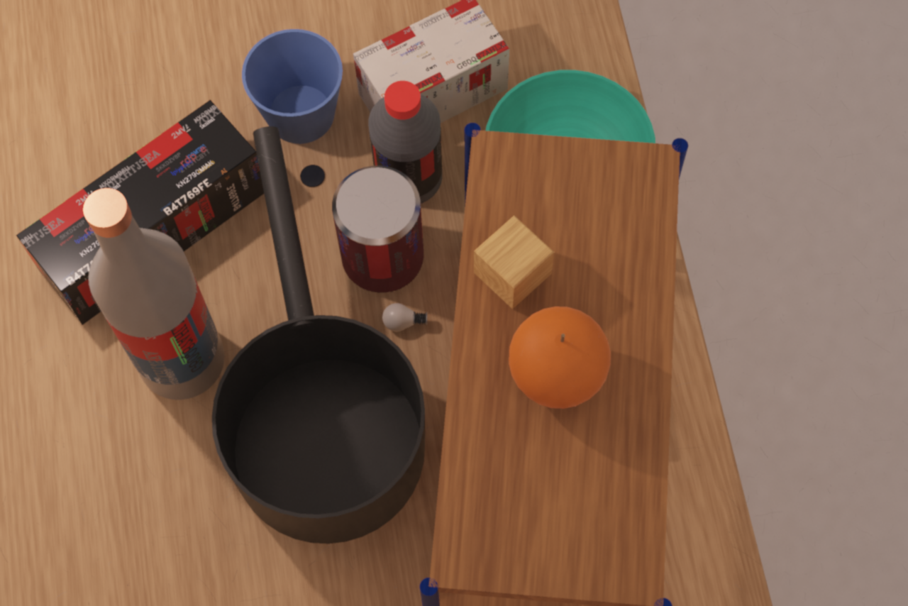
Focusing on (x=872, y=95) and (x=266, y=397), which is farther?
(x=872, y=95)

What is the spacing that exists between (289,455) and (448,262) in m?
0.226

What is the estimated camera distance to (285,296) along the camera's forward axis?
125.2 cm

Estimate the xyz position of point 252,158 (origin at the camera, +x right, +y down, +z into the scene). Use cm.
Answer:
(-17.5, -12.6, 132.7)

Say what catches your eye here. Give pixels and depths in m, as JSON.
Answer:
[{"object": "box", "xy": [159, 196], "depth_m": 1.306}]

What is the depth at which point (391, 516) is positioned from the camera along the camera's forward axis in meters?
1.265

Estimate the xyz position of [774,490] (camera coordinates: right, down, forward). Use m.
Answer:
(0.411, 0.240, 1.948)

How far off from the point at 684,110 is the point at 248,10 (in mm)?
870

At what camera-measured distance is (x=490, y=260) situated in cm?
108.3

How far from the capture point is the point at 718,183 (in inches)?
83.32

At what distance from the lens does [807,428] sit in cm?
197.9

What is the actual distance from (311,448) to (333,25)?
1.388 ft

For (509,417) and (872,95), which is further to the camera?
(872,95)

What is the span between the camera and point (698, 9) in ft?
7.299

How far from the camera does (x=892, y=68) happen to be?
7.165ft

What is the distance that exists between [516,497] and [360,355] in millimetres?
289

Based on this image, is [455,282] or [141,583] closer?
[141,583]

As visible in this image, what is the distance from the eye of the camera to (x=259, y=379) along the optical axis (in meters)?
1.298
